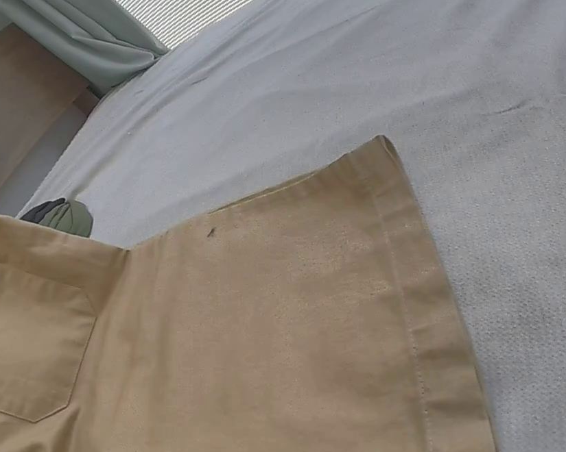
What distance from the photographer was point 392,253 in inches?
7.18

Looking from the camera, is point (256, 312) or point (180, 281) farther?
point (180, 281)

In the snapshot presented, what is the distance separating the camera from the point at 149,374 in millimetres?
205

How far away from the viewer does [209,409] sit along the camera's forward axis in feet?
0.550

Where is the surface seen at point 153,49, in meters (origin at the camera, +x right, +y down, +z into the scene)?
(-0.423, -0.647, 1.193)

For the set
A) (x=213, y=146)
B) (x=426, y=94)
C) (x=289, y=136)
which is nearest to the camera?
(x=426, y=94)

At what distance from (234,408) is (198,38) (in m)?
1.099

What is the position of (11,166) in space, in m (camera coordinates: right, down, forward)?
(-0.811, -0.230, 0.912)

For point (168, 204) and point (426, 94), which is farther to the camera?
point (168, 204)

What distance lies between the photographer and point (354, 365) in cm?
15.1

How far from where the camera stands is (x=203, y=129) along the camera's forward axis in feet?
1.444

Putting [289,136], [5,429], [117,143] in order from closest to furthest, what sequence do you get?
[5,429]
[289,136]
[117,143]

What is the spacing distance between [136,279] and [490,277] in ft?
0.837

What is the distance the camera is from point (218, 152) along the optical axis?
36.9 cm

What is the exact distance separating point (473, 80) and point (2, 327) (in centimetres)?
40.2

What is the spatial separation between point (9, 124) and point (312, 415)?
126.2 cm

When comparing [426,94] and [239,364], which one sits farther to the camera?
[426,94]

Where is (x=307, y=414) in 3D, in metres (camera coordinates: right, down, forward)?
(0.014, 0.081, 0.144)

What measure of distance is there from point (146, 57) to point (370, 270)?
126.9 centimetres

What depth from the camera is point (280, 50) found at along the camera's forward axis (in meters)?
0.499

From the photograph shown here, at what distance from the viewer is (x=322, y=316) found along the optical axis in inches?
6.98

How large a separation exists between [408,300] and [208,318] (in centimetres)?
12.1

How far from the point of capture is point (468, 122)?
0.221m
